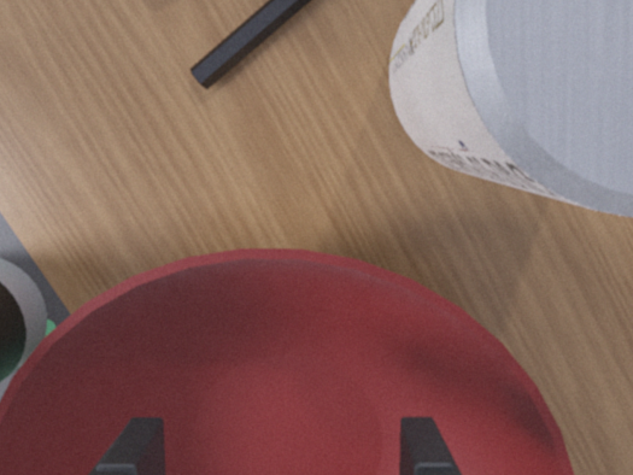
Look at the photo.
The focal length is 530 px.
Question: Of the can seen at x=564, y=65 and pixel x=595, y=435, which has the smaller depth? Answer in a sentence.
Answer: That would be the can seen at x=564, y=65.

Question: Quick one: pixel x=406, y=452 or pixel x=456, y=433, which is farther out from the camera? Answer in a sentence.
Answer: Pixel x=456, y=433 is the farther one.

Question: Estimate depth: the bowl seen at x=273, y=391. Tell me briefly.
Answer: About 0.214 meters from the camera.

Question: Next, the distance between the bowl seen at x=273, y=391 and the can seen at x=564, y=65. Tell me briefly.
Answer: About 0.166 meters, straight-line.

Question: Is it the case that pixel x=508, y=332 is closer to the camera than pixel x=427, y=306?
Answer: No

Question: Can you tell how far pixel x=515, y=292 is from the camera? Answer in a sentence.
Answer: It's roughly 0.208 meters from the lens.

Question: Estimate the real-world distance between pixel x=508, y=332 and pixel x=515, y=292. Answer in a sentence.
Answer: It comes to 0.016 meters.

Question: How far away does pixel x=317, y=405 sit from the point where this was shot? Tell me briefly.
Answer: Close to 0.215 meters.

